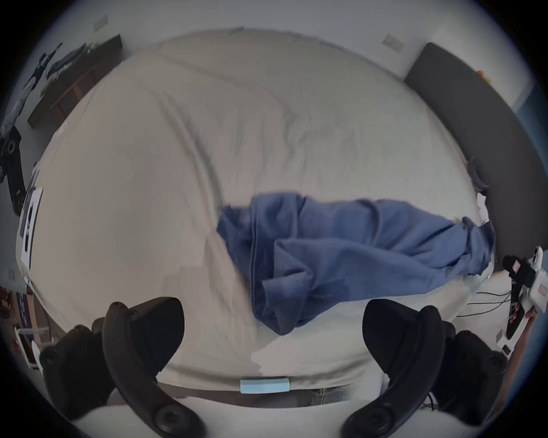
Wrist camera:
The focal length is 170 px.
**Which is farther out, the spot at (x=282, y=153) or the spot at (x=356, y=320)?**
spot at (x=282, y=153)

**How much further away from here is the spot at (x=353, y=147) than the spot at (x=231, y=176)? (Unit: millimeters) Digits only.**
56

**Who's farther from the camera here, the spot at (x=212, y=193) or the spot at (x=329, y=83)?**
spot at (x=329, y=83)

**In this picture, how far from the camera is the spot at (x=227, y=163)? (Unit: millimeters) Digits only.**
209

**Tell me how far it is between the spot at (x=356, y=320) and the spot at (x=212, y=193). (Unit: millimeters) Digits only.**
239

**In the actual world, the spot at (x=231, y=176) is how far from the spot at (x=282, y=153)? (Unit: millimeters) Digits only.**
81

